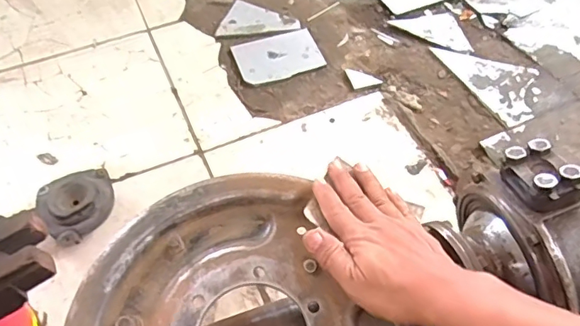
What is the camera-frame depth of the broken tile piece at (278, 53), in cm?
115.4
